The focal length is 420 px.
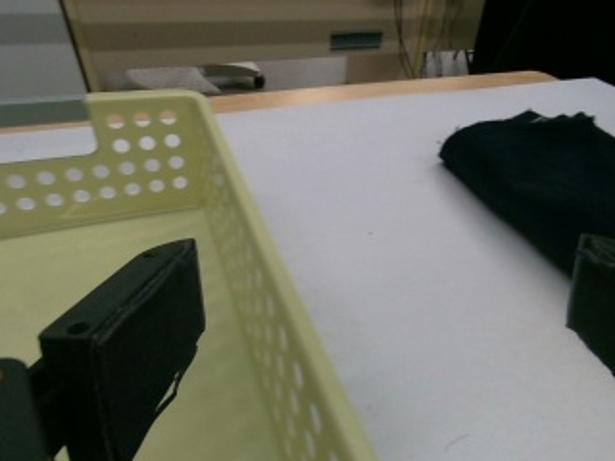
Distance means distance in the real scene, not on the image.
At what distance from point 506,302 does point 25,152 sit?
38.3cm

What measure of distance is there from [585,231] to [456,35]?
65.07 inches

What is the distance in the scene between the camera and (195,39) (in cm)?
134.6

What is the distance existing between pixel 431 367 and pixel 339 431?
0.12 meters

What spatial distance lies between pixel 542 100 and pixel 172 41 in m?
1.17

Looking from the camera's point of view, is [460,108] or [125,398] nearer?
[125,398]

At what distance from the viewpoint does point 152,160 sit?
0.28 metres

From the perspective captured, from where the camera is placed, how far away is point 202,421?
0.620 feet

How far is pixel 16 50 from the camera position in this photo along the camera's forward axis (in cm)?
117.3

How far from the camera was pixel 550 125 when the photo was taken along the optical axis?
31.6 cm

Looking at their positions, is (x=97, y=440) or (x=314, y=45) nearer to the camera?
(x=97, y=440)

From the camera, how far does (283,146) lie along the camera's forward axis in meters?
0.39

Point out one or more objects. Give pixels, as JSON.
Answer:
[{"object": "pale yellow perforated plastic basket", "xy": [252, 269]}]

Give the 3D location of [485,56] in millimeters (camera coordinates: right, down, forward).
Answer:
(631, -618, 1425)

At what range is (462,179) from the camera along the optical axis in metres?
0.35

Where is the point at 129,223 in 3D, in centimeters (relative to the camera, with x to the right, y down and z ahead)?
(-11.8, -0.5, 29.0)

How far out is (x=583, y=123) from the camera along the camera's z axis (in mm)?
313

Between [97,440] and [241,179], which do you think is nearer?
[97,440]
